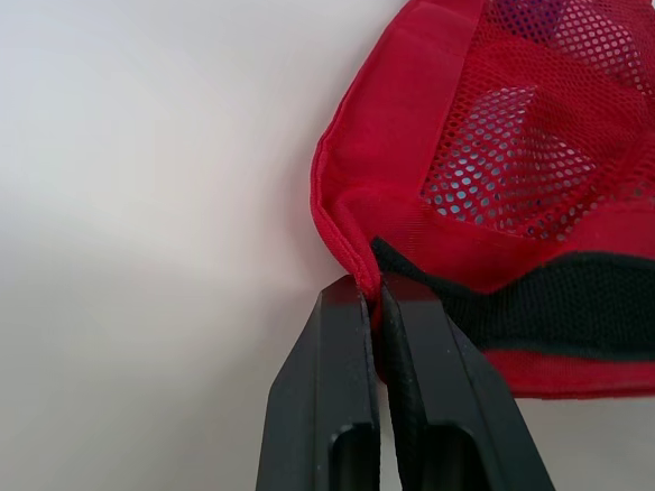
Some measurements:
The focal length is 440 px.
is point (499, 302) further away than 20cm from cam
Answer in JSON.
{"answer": false}

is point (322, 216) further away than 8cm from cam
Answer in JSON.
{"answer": true}

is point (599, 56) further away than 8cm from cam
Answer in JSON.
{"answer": true}

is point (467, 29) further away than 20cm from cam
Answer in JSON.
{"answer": false}

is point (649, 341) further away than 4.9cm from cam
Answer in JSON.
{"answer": true}

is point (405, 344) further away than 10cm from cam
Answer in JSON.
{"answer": false}

